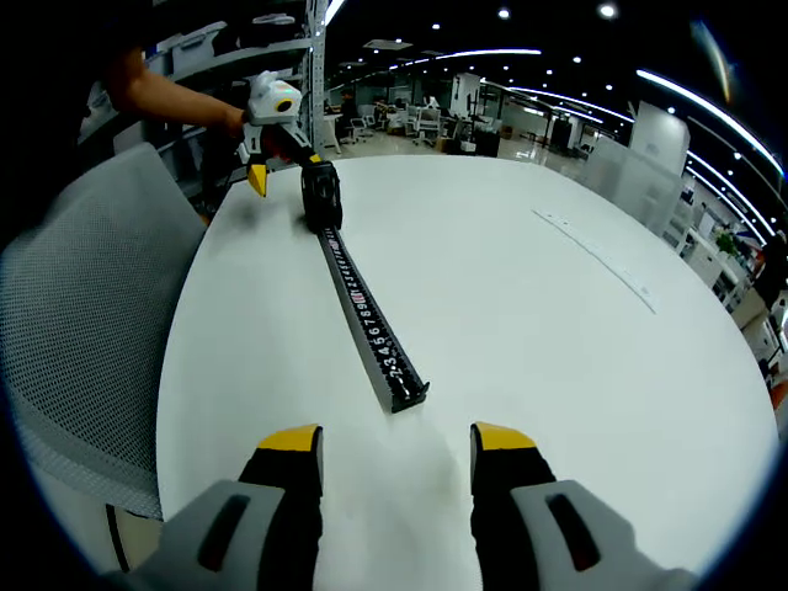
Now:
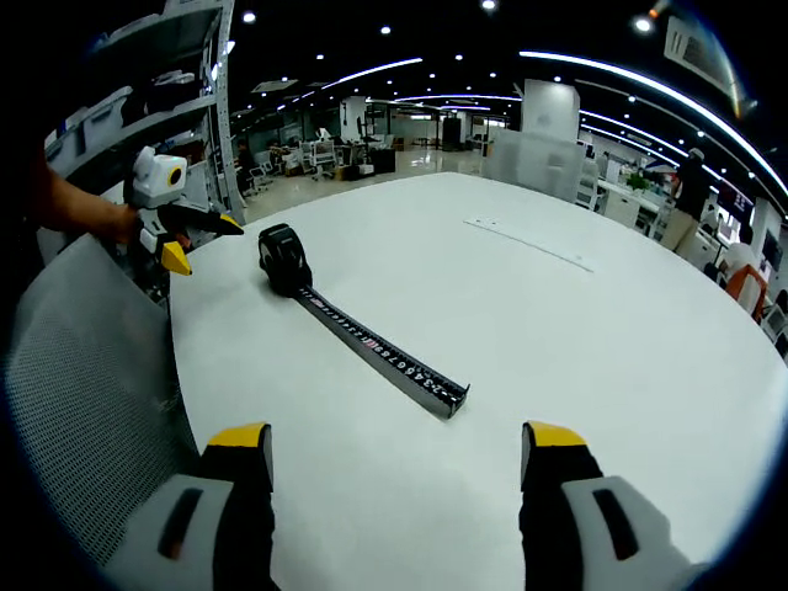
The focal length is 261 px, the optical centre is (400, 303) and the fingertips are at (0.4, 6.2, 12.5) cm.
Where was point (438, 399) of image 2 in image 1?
[388, 386]
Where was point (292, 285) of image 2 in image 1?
[318, 221]
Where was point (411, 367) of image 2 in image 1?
[383, 337]
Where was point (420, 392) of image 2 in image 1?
[375, 369]
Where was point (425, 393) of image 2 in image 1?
[379, 372]
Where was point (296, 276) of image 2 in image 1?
[325, 214]
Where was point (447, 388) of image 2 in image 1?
[407, 376]
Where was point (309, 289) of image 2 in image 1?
[334, 231]
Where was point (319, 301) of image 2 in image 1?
[337, 243]
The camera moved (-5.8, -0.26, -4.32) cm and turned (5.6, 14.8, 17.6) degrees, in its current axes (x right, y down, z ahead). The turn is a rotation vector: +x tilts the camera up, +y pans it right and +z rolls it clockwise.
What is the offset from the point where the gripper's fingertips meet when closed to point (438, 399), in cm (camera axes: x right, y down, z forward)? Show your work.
Match in image 1: (388, 386)
Lens distortion: small
With the camera's turn undone = (388, 386) rotated by (-5.6, -14.8, -17.6) degrees = (350, 429)
Shift in x = 350 − 438 = -88 px
Pixels from centre = 350 − 400 = -50 px
Depth = (focal length × move right − pixels from centre × move ahead) ÷ shift = (261 × (-5.8) − (-50) × (-4.32)) ÷ (-88) = (-1513.8 − 216) ÷ (-88) = -1729.8 ÷ (-88) = 19.7 cm
Right of the camera ≈ 3.1 cm
Down from the camera ≈ 7.7 cm
Offset = (right, down, depth) − fingertips = (3.1, 7.7, 19.7) − (0.4, 6.2, 12.5) = (2.7, 1.5, 7.2) cm
If I closed now, would that point be between the fingertips? no
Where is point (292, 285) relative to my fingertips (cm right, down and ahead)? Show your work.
Match in image 1: (318, 221)
Lens distortion: small
With the camera's turn undone = (318, 221) rotated by (-5.6, -14.8, -17.6) degrees = (219, 281)
Shift in x = 219 − 292 = -73 px
Pixels from centre = 219 − 400 = -181 px
Depth = (focal length × move right − pixels from centre × move ahead) ÷ shift = (261 × (-5.8) − (-181) × (-4.32)) ÷ (-73) = (-1513.8 − 781.92) ÷ (-73) = -2295.72 ÷ (-73) = 31.4 cm
Right of the camera ≈ -13.9 cm
Down from the camera ≈ -2.4 cm
Offset = (right, down, depth) − fingertips = (-13.9, -2.4, 31.4) − (0.4, 6.2, 12.5) = (-14.3, -8.6, 18.9) cm
If I closed now, would that point be between the fingertips? no
